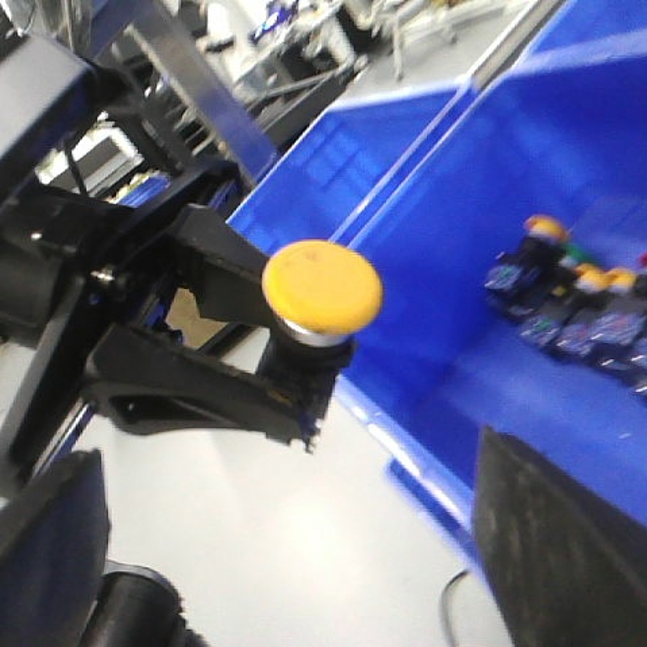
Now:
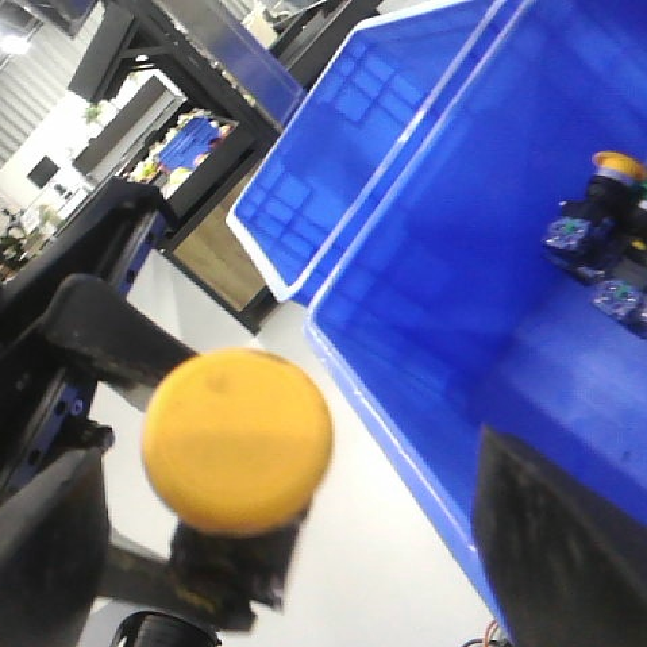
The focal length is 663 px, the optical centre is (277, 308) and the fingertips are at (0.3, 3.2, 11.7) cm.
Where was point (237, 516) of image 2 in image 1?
[328, 322]
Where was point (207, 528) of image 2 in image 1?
[308, 329]
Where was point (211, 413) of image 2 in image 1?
[309, 270]
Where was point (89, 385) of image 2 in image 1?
[169, 297]
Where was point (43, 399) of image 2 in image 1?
[151, 293]
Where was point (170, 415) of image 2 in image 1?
[284, 268]
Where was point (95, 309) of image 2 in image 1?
[206, 226]
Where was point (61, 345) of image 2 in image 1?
[185, 244]
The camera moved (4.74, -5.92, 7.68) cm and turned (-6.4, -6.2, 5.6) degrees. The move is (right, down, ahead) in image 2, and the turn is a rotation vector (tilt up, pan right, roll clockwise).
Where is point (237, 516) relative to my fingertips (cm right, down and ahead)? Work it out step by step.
In image 1: (328, 322)
Lens distortion: small
With the camera's turn undone = (328, 322) rotated by (6.4, 6.2, -5.6) degrees = (399, 239)
Disparity in y = 239 - 516 = -277 px
Pixels from centre = 239 - 308 = -69 px
Depth = (focal length * move down - pixels from centre * move ahead) / disparity = (663 * (-5.92) - (-69) * 7.68) / (-277) = (-3924.96 - (-529.92)) / (-277) = -3395.04 / (-277) = 12.3 cm
Right of the camera = (x - centre x) * depth / focal length = (237 - 277) * 12.3 / 663 = -0.7 cm
Down from the camera = (y - centre y) * depth / focal length = (516 - 308) * 12.3 / 663 = 3.9 cm
From the fingertips = (right, down, depth) - fingertips = (-0.7, 3.9, 12.3) - (0.3, 3.2, 11.7) = (-1.0, 0.7, 0.6) cm
Between the fingers? yes
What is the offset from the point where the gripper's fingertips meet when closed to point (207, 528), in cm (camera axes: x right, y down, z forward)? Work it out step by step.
In image 1: (308, 329)
Lens distortion: small
With the camera's turn undone = (308, 329) rotated by (6.4, 6.2, -5.6) degrees = (379, 248)
Disparity in y = 248 - 528 = -280 px
Pixels from centre = 248 - 308 = -60 px
Depth = (focal length * move down - pixels from centre * move ahead) / disparity = (663 * (-5.92) - (-60) * 7.68) / (-280) = (-3924.96 - (-460.8)) / (-280) = -3464.16 / (-280) = 12.4 cm
Right of the camera = (x - centre x) * depth / focal length = (207 - 277) * 12.4 / 663 = -1.3 cm
Down from the camera = (y - centre y) * depth / focal length = (528 - 308) * 12.4 / 663 = 4.1 cm
From the fingertips = (right, down, depth) - fingertips = (-1.3, 4.1, 12.4) - (0.3, 3.2, 11.7) = (-1.6, 0.9, 0.7) cm
Between the fingers? maybe
